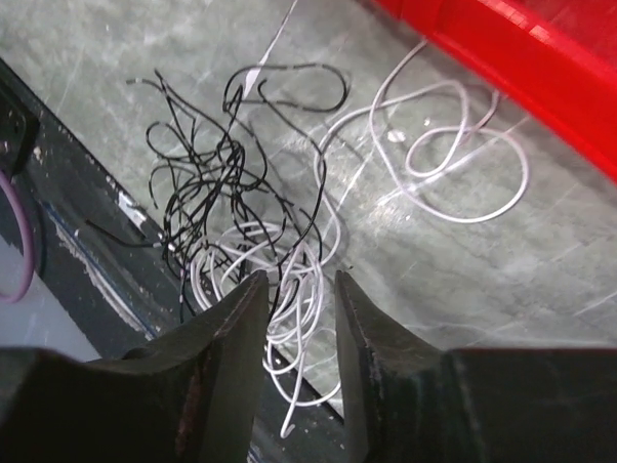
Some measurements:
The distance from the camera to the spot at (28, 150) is thirteen inches.
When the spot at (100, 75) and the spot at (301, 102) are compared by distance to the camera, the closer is the spot at (301, 102).
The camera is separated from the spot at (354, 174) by eight inches.
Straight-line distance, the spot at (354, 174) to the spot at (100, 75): eight inches.
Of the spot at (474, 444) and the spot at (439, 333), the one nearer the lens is the spot at (474, 444).
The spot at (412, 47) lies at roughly seven inches from the camera.
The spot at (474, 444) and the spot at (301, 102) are eight inches apart.
